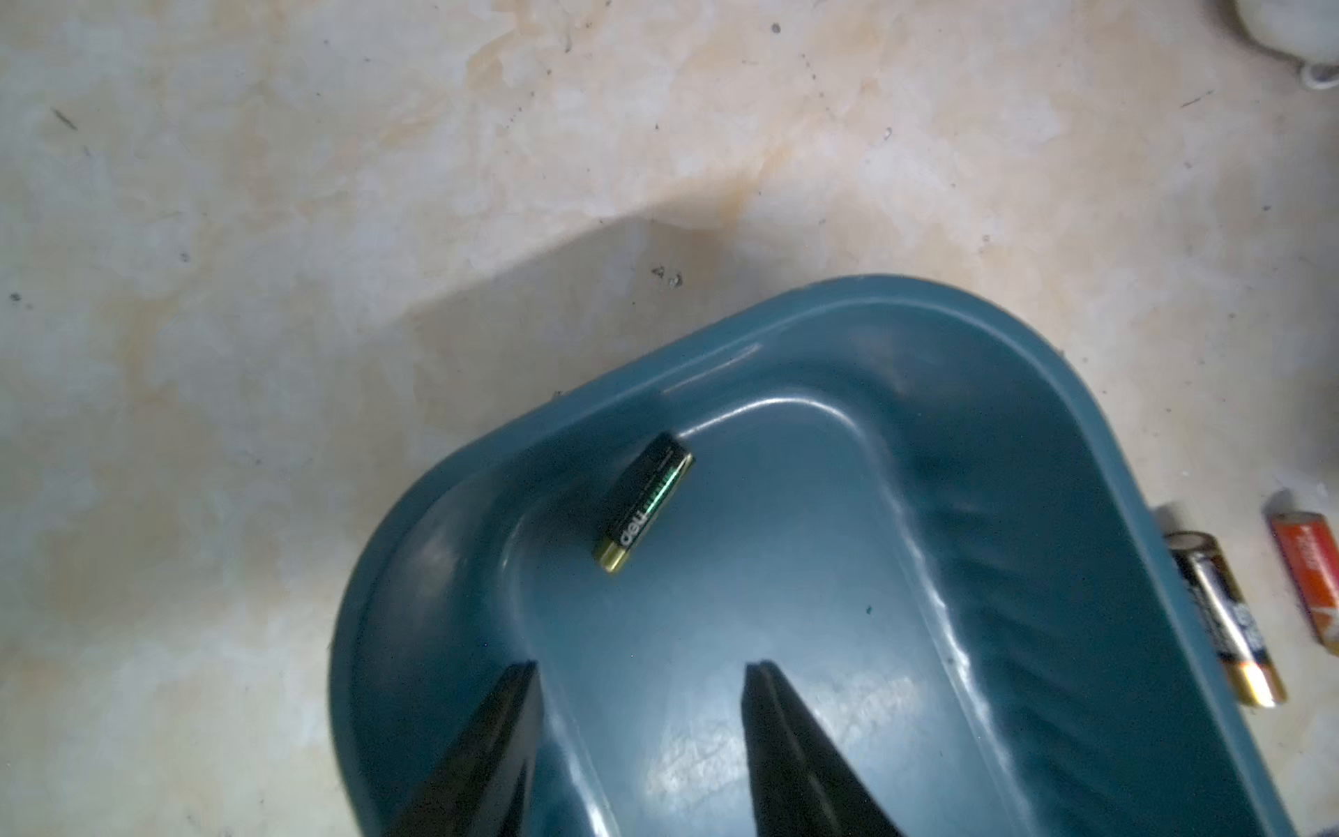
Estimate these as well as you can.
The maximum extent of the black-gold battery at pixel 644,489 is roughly 4.3 cm.
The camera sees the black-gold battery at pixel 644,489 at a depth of 14.8 cm.
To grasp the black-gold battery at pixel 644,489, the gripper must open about 1.7 cm.
